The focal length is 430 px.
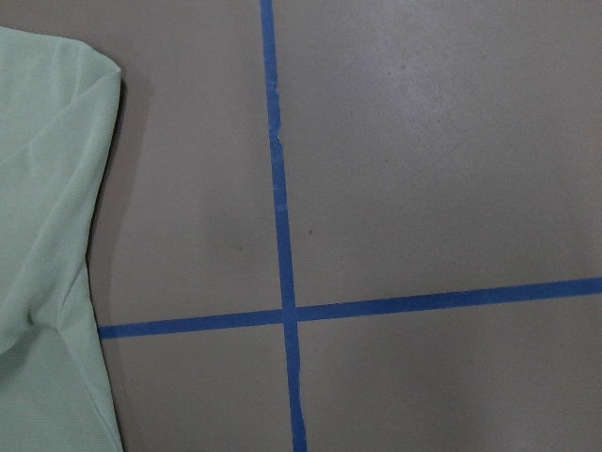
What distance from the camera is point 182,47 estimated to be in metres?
0.36

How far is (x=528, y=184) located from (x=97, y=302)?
32.7 cm

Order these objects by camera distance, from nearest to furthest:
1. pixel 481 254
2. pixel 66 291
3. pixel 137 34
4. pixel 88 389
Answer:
pixel 481 254 < pixel 88 389 < pixel 66 291 < pixel 137 34

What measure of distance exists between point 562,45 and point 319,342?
26.4cm

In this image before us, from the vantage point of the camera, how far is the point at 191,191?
1.117ft

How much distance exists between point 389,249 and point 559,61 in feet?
0.56

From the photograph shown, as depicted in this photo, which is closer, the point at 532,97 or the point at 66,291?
the point at 532,97

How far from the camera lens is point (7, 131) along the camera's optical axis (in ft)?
1.28

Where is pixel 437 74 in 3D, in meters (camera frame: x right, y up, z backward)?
(0.098, 0.108, -0.313)

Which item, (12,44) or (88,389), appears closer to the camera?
(88,389)

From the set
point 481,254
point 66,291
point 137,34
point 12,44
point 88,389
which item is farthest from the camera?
point 12,44

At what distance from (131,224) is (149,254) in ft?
0.10

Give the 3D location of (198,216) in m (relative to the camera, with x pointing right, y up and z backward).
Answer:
(-0.080, 0.007, -0.336)

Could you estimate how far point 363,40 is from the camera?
330mm

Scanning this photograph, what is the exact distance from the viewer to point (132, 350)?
0.33 meters

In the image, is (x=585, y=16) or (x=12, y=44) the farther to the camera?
(x=12, y=44)

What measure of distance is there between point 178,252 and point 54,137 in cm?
15.8

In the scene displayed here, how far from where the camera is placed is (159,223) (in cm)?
34.2

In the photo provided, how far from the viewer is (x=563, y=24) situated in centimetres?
29.9

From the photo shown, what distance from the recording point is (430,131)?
308 mm

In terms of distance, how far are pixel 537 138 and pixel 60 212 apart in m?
0.36

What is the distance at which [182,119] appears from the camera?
0.35 m

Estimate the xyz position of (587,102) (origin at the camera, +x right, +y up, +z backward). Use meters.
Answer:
(0.189, 0.081, -0.288)
